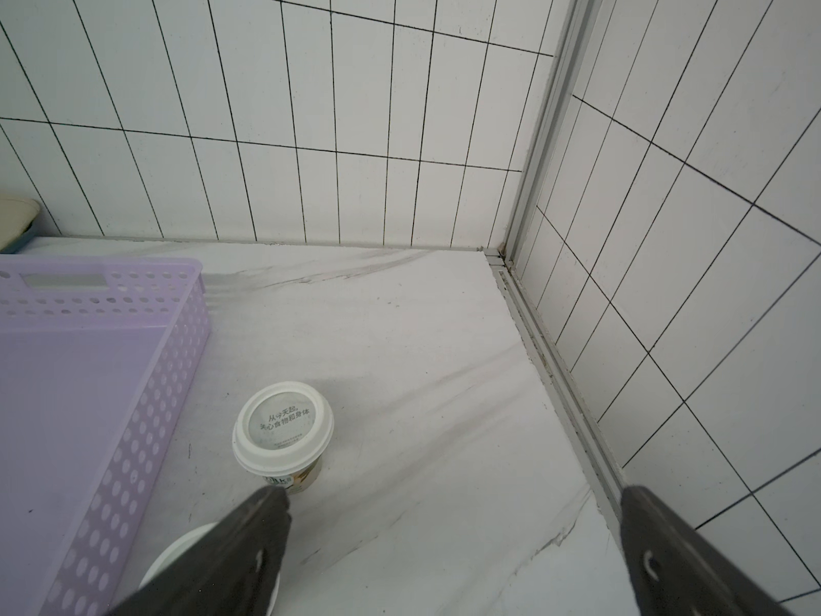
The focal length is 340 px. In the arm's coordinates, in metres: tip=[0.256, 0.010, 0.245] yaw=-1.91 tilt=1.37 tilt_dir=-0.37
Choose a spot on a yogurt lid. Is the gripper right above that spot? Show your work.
Yogurt lid: at (284, 426)
Going straight down, the gripper lands: below the image
Offset right in the image: about -0.112 m
Offset up in the image: about 0.119 m
Image right, in the arm's axes = (cos(yaw), sin(yaw)) = (cos(-1.91), sin(-1.91)) = (-0.333, -0.943)
Image up, in the arm's axes = (-sin(yaw), cos(yaw)) = (0.943, -0.333)
Move = offset right * image right + offset up * image up = -0.112 * (-0.333, -0.943) + 0.119 * (0.943, -0.333) = (0.150, 0.066) m
New position = tip + move = (0.256, 0.010) + (0.150, 0.066) = (0.406, 0.076) m
Distance to move = sqrt(0.150^2 + 0.066^2) = 0.164 m
Lined up (within 0.02 m)? 0.164 >= 0.02, so no
